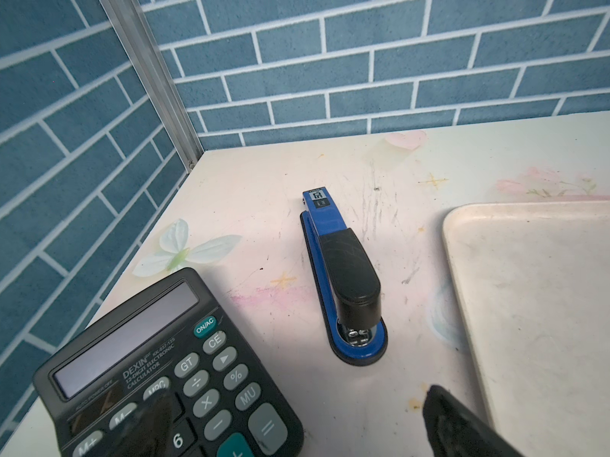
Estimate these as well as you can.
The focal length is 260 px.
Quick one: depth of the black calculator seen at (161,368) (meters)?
0.165

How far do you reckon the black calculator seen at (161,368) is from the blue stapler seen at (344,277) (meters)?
0.136

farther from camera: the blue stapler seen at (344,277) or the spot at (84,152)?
spot at (84,152)

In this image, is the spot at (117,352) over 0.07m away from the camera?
yes

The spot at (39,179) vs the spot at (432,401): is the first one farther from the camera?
yes

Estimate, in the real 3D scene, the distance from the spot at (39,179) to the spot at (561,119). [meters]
0.596

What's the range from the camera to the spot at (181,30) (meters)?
0.374

